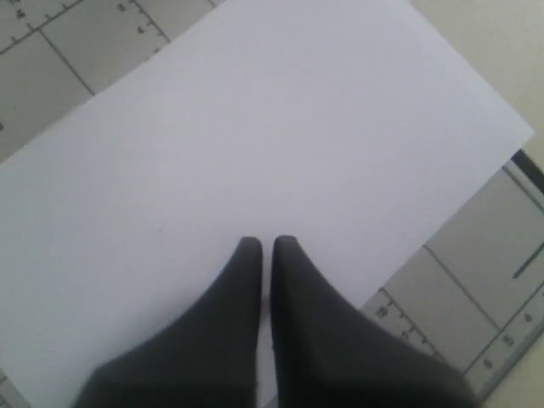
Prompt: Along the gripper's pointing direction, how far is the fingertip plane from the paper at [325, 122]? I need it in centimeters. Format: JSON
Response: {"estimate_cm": 5.3}

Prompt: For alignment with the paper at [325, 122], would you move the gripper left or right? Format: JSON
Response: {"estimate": "right"}

